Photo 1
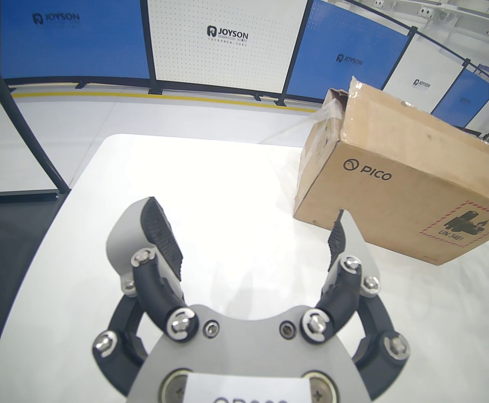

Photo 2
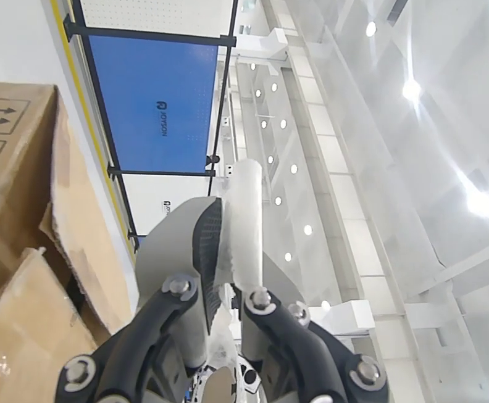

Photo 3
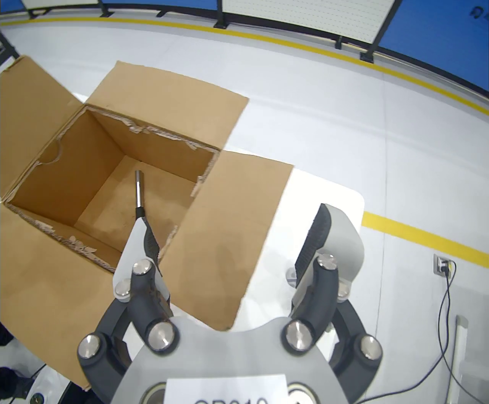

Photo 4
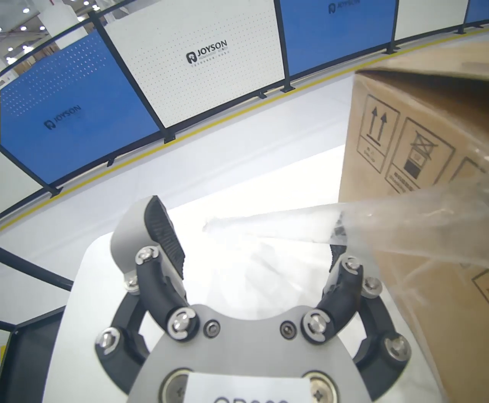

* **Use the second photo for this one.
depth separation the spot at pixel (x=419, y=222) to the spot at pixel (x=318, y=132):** 2.05 metres
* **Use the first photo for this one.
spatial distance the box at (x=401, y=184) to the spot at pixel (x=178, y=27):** 2.26 metres
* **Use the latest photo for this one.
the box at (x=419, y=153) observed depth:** 0.09 metres
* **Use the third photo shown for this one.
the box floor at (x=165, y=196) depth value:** 0.45 metres
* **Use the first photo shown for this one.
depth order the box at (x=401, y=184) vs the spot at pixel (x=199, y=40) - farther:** the spot at pixel (x=199, y=40)
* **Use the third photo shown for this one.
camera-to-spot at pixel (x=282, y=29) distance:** 1.72 metres
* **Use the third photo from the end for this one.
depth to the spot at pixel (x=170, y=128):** 2.79 metres
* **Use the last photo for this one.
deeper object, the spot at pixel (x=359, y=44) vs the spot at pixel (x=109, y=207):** the spot at pixel (x=359, y=44)
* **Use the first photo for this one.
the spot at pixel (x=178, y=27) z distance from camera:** 1.58 metres
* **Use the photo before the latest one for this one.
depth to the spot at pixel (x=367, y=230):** 1.01 metres
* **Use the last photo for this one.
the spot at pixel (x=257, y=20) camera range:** 1.61 metres
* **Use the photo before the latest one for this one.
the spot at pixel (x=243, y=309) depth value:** 0.37 metres
